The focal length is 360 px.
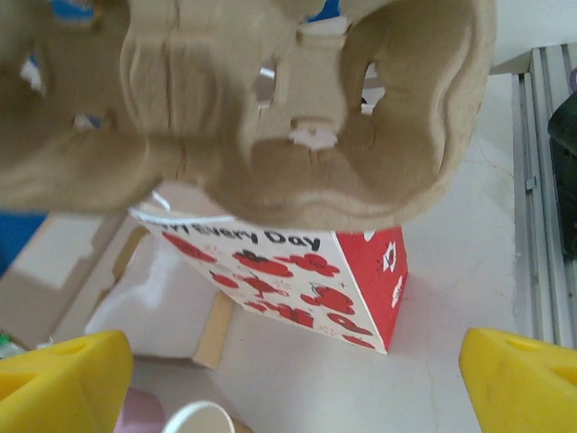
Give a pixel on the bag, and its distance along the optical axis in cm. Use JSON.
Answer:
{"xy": [297, 271], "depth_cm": 29.7}

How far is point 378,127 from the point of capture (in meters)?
0.15

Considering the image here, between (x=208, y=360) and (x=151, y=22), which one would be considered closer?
(x=151, y=22)

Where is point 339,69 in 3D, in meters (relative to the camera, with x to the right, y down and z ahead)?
(0.020, -0.058, 0.140)

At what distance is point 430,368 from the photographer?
38.5cm

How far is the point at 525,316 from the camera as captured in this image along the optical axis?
38.0 cm

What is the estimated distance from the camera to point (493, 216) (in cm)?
46.0

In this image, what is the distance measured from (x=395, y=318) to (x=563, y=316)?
0.17 metres

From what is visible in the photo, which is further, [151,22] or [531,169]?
[531,169]

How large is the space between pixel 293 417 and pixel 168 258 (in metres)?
0.31

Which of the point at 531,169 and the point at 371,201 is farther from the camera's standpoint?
the point at 531,169

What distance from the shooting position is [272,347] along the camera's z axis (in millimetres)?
465

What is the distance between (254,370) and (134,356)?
0.612 feet

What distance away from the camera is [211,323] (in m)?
0.47

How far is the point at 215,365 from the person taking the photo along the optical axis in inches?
18.72

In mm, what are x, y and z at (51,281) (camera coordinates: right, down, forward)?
(-423, 117, 625)

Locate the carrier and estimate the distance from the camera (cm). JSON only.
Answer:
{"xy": [270, 117], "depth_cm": 14.9}

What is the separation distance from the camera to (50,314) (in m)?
0.62

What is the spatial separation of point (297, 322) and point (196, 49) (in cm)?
39.2
